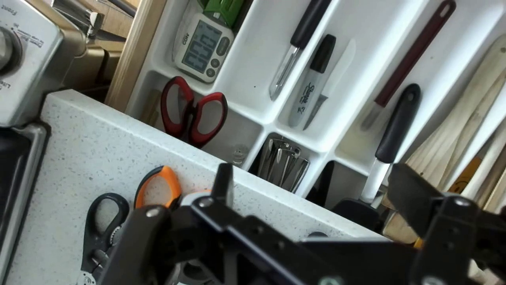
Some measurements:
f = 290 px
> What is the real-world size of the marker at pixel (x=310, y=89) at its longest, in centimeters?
Around 14 cm.
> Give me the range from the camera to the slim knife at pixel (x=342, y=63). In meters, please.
Around 0.42 m.
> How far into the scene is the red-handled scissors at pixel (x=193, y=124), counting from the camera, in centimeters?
Around 40 cm.
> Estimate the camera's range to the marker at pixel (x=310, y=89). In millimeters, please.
Around 419 mm.
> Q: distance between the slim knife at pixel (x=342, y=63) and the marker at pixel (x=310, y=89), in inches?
Around 2 in.
